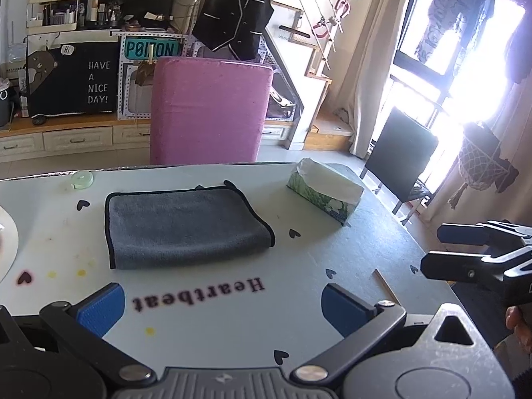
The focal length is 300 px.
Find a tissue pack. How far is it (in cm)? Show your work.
Pixel: (323, 190)
Endpoints: (296, 165), (356, 207)
Apparent size = sqrt((356 - 296)^2 + (207 - 165)^2) = 73 px
Actual size ≈ 16.8 cm
Depth = focal length * actual size / apparent size = 300 * 16.8 / 73 = 69.0 cm
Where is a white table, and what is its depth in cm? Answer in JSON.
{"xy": [323, 245], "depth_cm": 60.6}
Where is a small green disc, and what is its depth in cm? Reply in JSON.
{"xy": [81, 179], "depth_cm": 58.7}
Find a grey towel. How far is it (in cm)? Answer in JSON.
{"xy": [184, 226], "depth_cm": 55.3}
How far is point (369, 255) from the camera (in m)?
0.613
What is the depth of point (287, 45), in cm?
179.5
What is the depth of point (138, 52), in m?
1.539
